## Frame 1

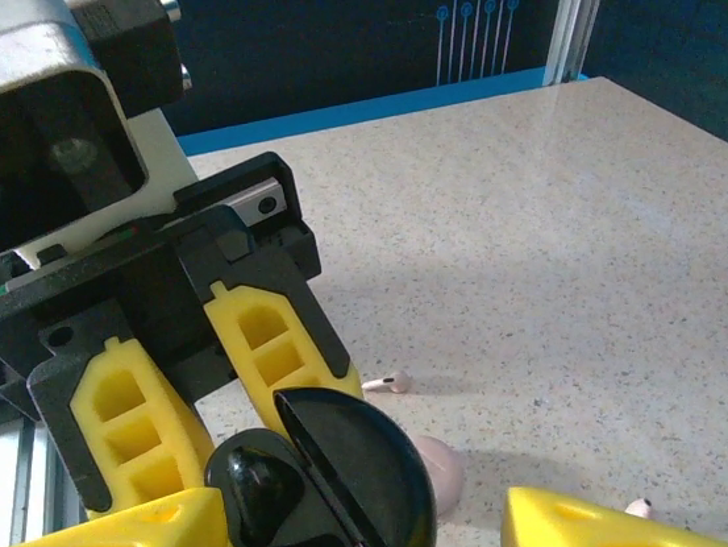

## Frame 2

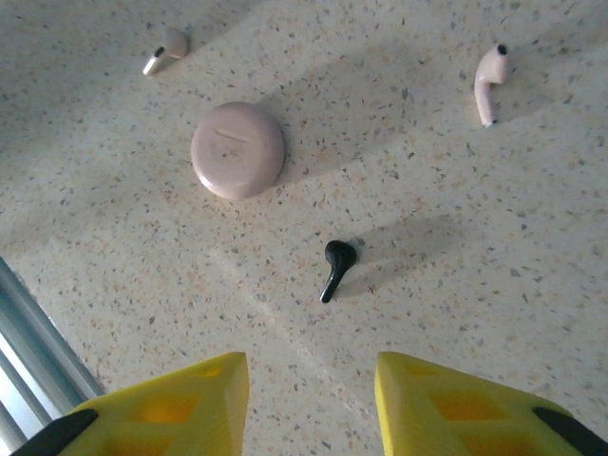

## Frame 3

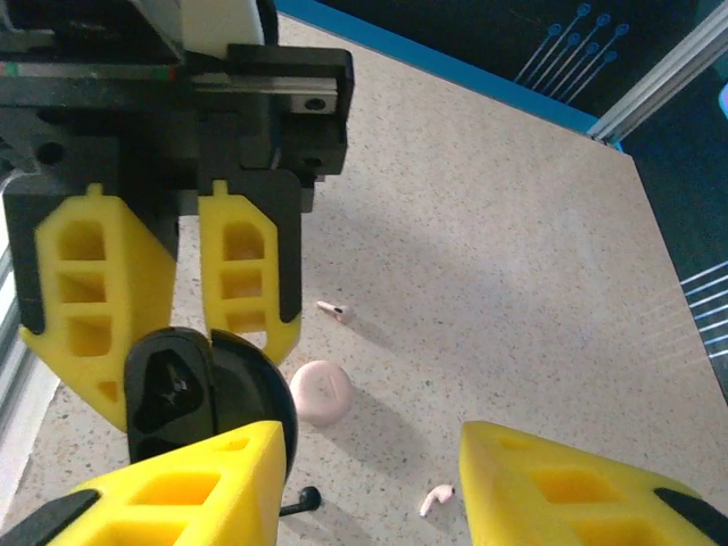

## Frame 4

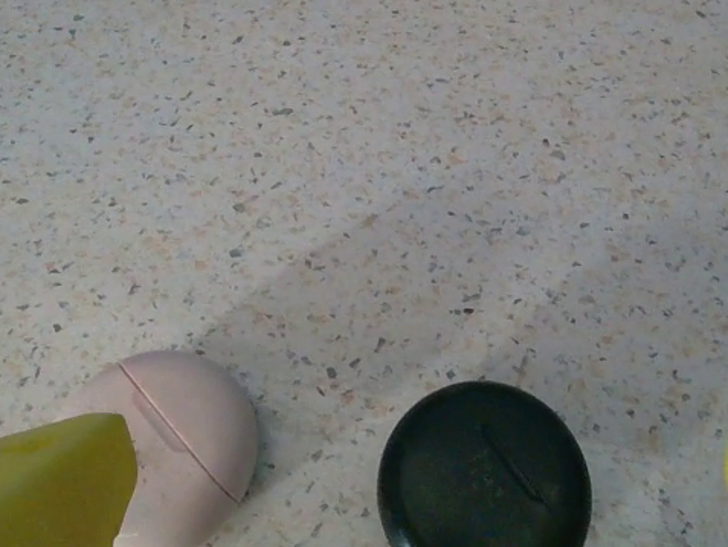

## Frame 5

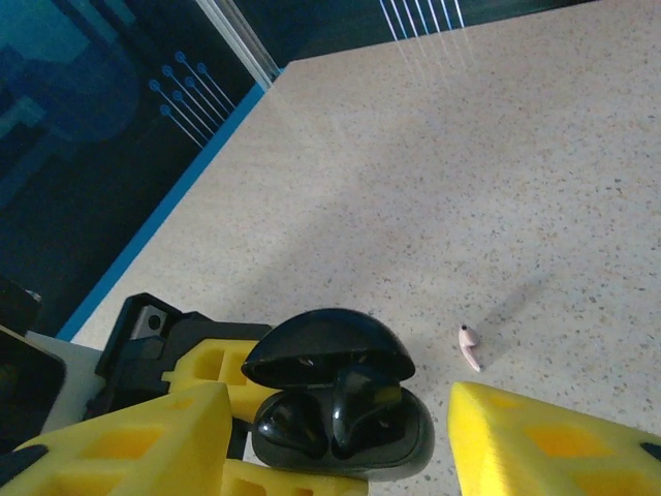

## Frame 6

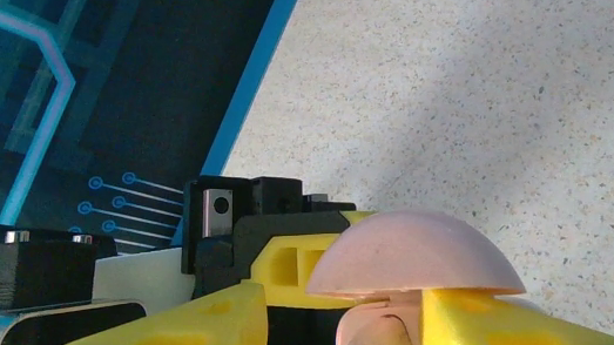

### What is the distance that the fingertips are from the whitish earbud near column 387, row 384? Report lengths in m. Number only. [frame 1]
0.269

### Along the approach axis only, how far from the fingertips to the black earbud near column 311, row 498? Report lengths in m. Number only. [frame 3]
0.142

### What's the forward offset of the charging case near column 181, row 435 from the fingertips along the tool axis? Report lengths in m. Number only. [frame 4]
0.032

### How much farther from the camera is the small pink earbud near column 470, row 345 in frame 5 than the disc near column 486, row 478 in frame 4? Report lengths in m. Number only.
0.158

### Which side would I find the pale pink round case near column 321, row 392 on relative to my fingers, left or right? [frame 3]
left

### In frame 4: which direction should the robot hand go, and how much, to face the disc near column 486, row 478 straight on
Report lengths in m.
right by 0.013 / down by 0.037

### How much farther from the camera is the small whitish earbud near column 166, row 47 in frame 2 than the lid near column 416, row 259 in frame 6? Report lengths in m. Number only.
0.114

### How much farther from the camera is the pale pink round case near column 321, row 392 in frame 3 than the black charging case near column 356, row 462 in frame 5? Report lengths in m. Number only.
0.238

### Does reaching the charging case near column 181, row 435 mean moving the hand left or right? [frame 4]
left

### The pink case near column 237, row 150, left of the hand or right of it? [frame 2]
left

